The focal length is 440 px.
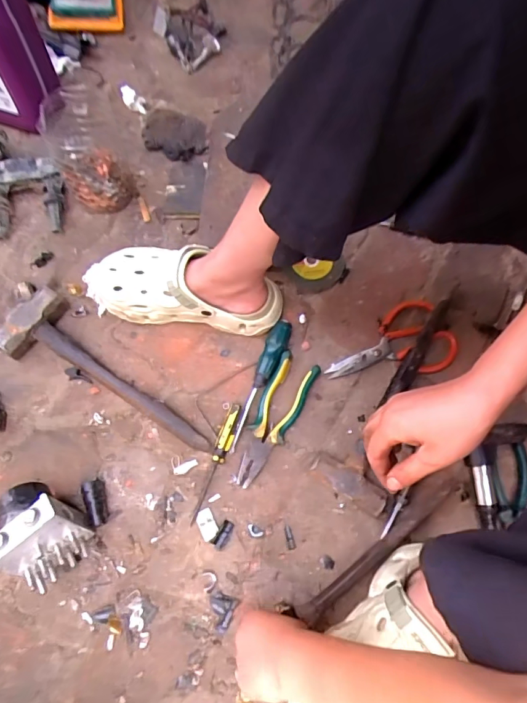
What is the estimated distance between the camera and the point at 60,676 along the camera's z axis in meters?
0.508

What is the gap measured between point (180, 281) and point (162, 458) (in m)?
0.238

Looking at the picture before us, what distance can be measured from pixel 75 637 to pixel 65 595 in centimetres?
4.7

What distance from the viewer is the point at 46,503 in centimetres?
49.1

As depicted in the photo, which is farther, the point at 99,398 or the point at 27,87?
the point at 27,87

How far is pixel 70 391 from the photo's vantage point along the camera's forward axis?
0.611m

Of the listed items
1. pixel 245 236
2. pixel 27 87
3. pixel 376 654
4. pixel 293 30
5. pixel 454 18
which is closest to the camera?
pixel 454 18

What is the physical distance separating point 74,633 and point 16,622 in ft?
0.227

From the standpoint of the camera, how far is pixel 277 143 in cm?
38.2

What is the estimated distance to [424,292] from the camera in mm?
687

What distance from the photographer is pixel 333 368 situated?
2.104 feet

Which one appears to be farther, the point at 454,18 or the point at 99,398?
the point at 99,398

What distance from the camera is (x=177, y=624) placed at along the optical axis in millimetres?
534

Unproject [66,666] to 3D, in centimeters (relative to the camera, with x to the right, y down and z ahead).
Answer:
(-22.7, 36.5, 51.2)

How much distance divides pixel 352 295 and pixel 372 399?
0.163m

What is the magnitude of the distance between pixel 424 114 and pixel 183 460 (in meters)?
0.480

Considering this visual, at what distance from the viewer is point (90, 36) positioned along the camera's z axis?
76.1 centimetres

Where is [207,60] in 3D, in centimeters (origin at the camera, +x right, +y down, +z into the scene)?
(-10.1, -52.4, 79.5)

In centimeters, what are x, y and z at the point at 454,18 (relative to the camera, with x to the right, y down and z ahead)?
(10.4, -18.2, 24.2)

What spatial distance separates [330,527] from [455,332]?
34.4cm

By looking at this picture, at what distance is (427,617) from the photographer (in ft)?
1.408

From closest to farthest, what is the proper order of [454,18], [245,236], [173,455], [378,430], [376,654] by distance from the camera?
1. [454,18]
2. [376,654]
3. [378,430]
4. [245,236]
5. [173,455]

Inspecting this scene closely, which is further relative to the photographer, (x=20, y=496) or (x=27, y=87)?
(x=27, y=87)
